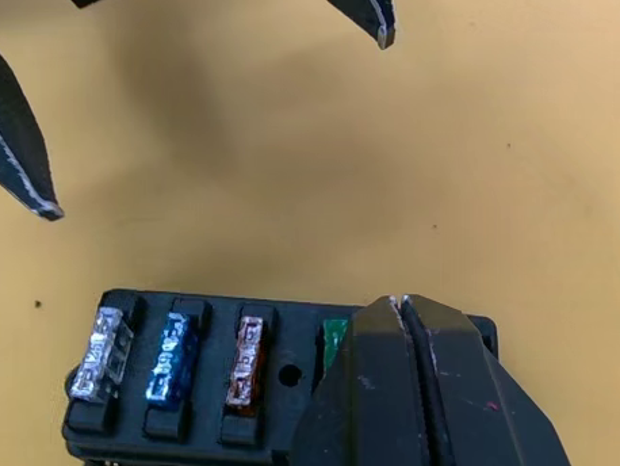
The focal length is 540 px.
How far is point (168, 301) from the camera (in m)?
0.125
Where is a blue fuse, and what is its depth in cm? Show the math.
Position in the image: (168, 386)
Opposite edges: (164, 408), (185, 314)
Apparent size = sqrt((185 - 164)^2 + (408 - 314)^2) = 96 px
True size ≈ 2.1 cm
Distance = focal length * true size / apparent size = 540 * 2.1 / 96 = 11.8 cm
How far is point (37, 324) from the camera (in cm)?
14.4
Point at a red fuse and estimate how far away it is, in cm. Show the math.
Position in the image: (242, 393)
Opposite edges: (239, 413), (257, 317)
Apparent size = sqrt((257 - 239)^2 + (413 - 317)^2) = 98 px
True size ≈ 2.1 cm
Distance = focal length * true size / apparent size = 540 * 2.1 / 98 = 11.6 cm
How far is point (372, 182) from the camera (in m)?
0.161
